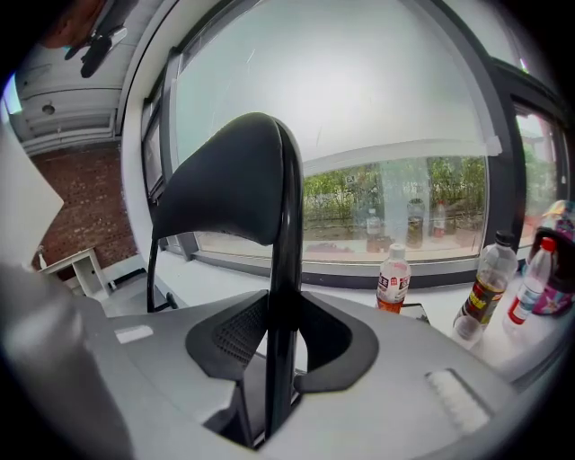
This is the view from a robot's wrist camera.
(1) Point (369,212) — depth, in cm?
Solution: 40.3 centimetres
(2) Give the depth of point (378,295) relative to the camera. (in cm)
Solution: 21.8 centimetres
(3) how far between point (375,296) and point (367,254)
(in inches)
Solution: 6.1 inches
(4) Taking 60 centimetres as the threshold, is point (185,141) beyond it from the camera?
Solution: Yes
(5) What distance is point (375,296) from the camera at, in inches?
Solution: 12.7 inches
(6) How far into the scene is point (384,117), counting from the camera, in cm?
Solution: 27.1 centimetres
